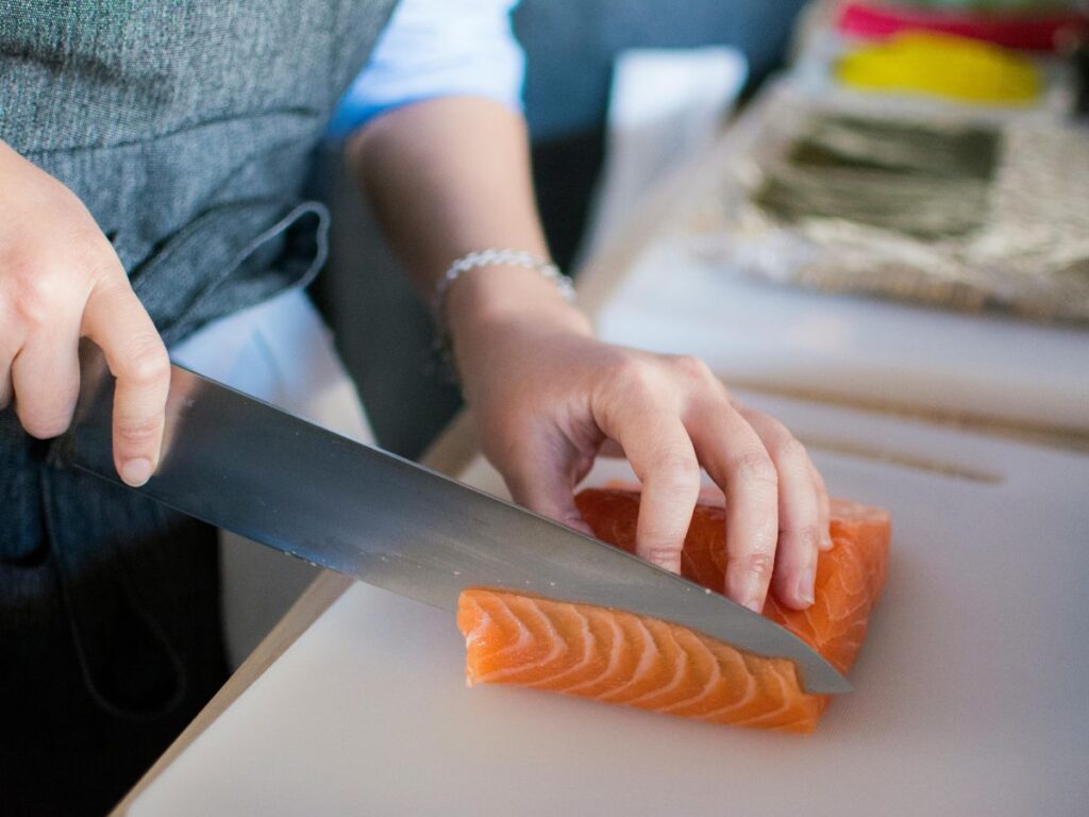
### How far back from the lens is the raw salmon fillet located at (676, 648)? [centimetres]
49.1cm.

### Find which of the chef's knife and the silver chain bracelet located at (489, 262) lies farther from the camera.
The silver chain bracelet.

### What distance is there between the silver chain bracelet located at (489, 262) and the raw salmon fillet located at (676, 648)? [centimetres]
16.8cm.

